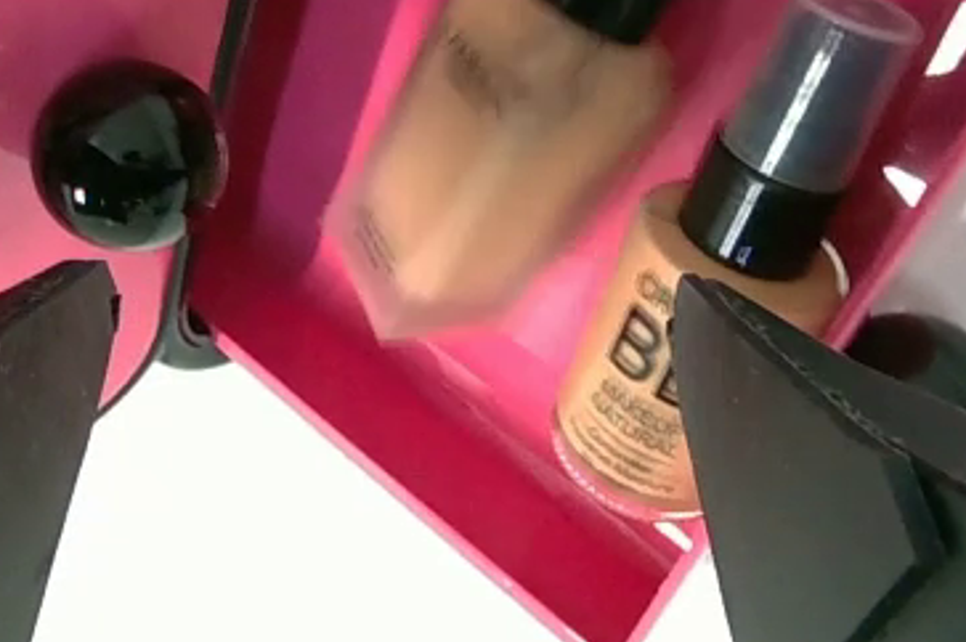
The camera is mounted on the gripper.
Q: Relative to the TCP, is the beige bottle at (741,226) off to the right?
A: Yes.
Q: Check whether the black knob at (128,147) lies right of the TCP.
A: No.
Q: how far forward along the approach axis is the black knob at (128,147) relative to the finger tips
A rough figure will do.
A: 2 cm.
